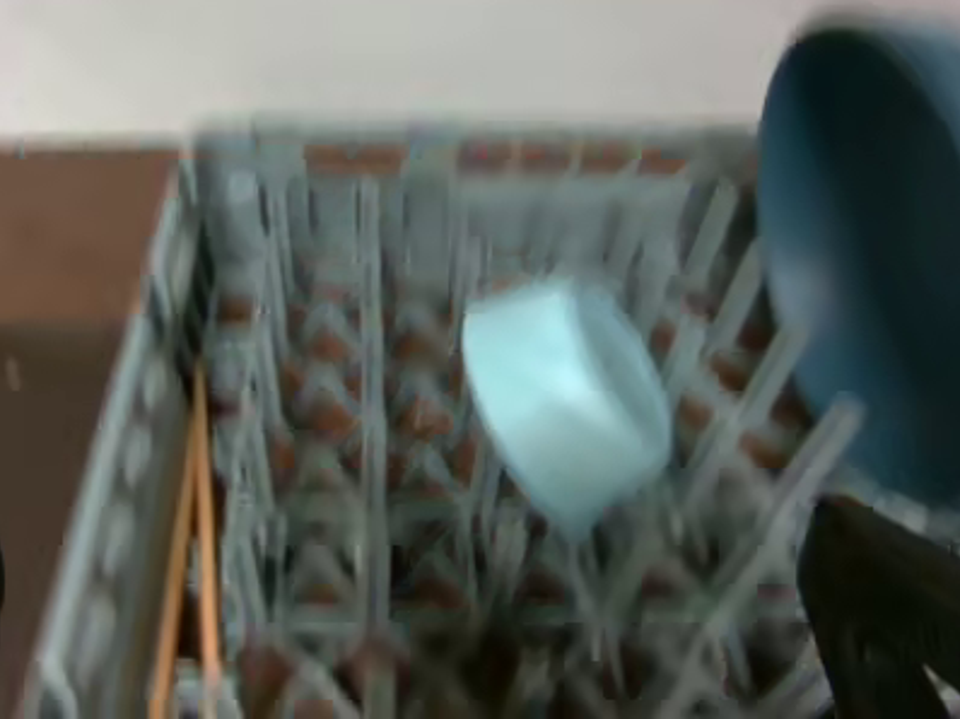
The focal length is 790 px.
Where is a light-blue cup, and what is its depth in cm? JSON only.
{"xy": [558, 358], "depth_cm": 33.0}
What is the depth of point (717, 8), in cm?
58.4
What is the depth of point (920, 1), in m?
0.593
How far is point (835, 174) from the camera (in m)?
0.384
